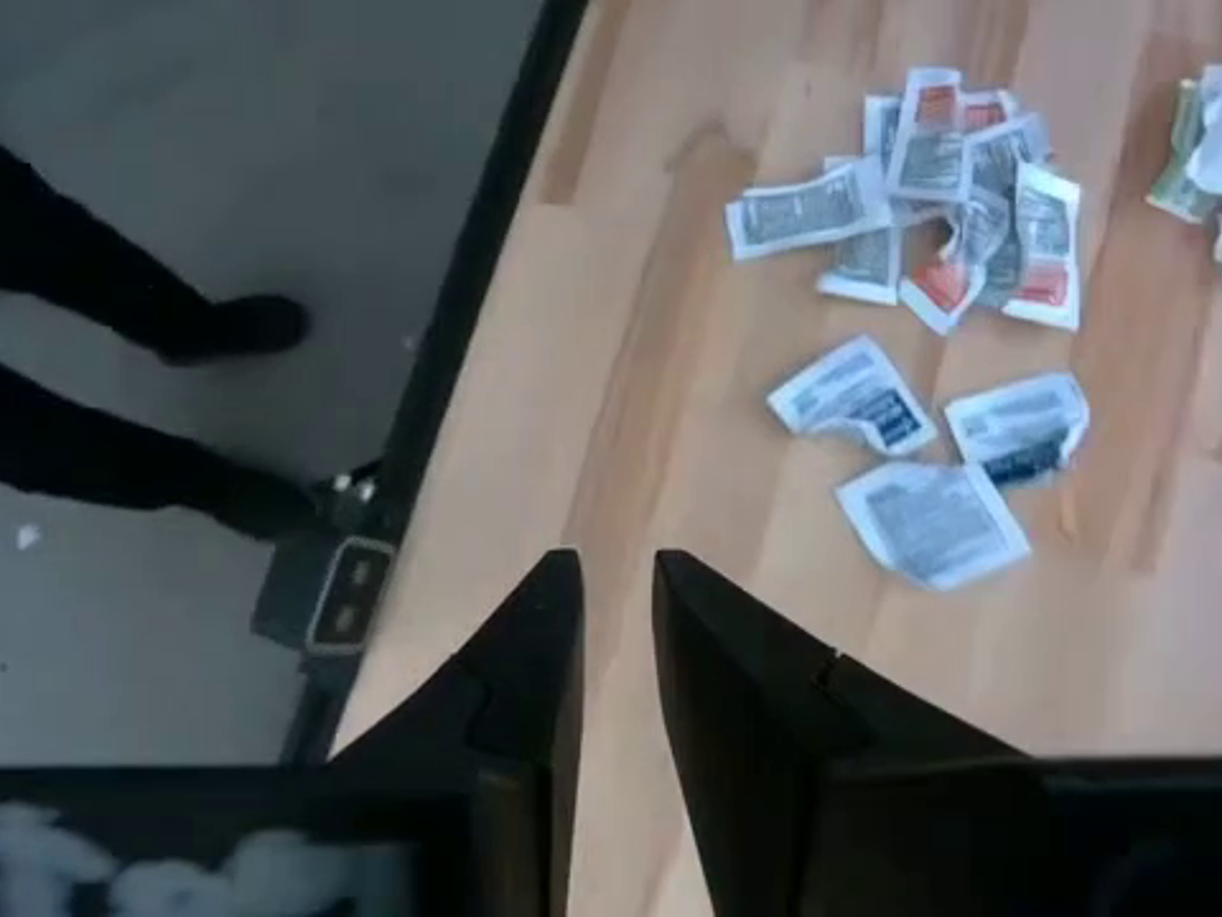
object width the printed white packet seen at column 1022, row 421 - 47 mm.
